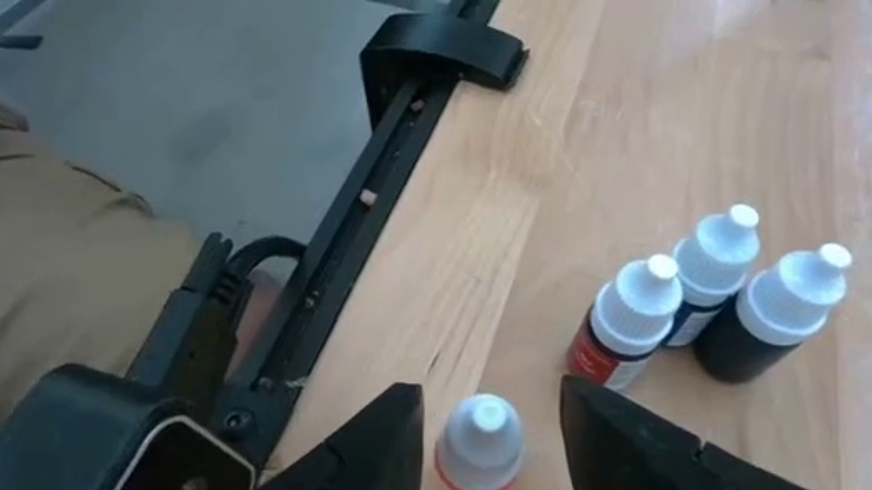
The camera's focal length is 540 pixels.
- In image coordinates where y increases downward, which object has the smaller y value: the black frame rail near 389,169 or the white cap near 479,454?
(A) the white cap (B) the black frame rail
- (B)
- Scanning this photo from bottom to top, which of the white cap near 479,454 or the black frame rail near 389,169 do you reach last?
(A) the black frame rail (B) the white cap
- (A)
